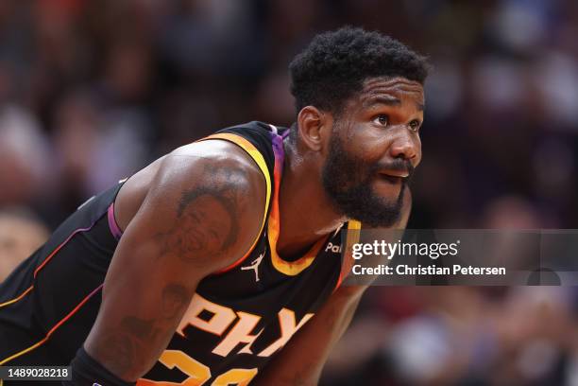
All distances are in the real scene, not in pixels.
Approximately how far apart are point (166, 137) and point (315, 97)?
24.1ft

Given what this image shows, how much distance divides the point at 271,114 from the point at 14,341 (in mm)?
7571

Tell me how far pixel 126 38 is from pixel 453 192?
9.71 feet

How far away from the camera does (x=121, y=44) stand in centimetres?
1447

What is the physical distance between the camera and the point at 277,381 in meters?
7.43

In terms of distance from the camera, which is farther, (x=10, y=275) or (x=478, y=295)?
(x=478, y=295)

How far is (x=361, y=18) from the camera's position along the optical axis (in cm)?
1491

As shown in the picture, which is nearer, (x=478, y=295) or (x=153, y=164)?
(x=153, y=164)

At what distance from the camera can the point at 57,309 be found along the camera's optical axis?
6.47 m

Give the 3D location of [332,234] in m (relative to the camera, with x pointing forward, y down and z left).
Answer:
(6.90, 0.16, -0.17)

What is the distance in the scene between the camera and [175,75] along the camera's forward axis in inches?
572

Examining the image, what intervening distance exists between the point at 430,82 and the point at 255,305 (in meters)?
7.96

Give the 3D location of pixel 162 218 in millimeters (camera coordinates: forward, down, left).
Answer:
(5555, 76, 384)

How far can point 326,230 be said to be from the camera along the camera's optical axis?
669 cm

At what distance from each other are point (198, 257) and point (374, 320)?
6676 mm

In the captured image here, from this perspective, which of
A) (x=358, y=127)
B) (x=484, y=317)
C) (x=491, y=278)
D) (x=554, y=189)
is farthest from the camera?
(x=554, y=189)

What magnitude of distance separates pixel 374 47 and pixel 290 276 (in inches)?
36.4

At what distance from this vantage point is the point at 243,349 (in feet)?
21.9

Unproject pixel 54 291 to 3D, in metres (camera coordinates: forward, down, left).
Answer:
(6.50, 0.35, 0.84)

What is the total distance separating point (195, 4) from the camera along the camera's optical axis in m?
14.9

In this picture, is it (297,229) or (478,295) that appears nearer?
(297,229)

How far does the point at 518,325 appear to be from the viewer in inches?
452

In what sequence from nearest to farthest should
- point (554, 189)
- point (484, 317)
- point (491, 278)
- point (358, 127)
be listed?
point (358, 127)
point (491, 278)
point (484, 317)
point (554, 189)
